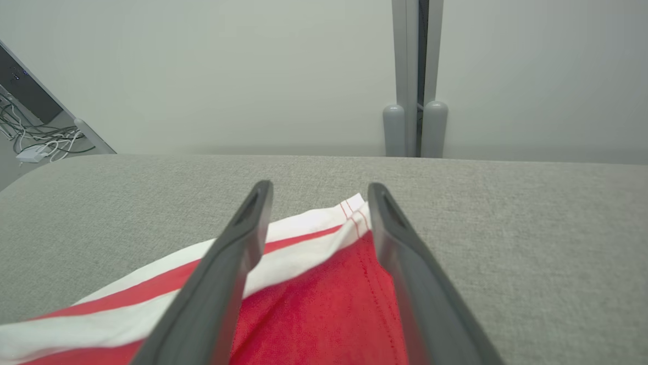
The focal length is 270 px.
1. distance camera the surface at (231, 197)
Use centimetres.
24.2 cm
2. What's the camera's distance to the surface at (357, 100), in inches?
19.1 in
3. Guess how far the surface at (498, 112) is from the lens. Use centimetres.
43.4 cm
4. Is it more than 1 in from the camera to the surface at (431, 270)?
yes
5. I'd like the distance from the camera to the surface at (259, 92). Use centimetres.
53.5 cm
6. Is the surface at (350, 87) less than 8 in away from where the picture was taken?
no
